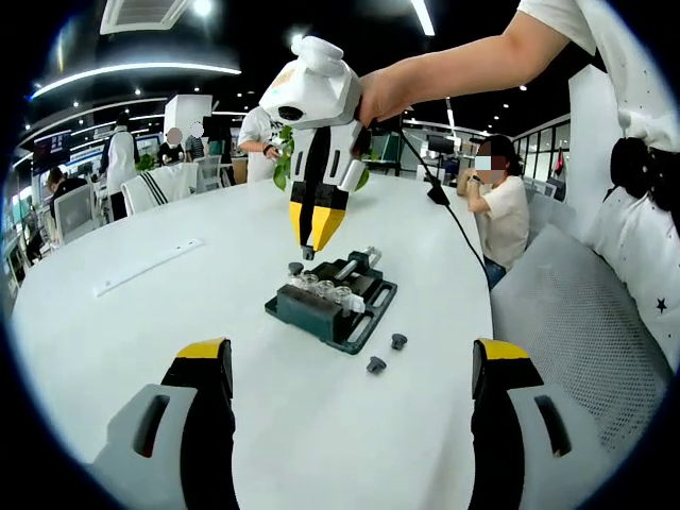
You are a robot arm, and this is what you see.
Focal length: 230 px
Q1. which is deeper the spot at pixel x=185, y=89 or the spot at pixel x=329, y=55
A1. The spot at pixel x=185, y=89

Q2. farther from camera: the spot at pixel x=505, y=198 or the spot at pixel x=370, y=310?
A2. The spot at pixel x=505, y=198

Q3. When you look at this photo, can you tell me which of the two, the spot at pixel x=291, y=89 or the spot at pixel x=158, y=264, is positioned farther away from the camera that took it?
A3. The spot at pixel x=158, y=264

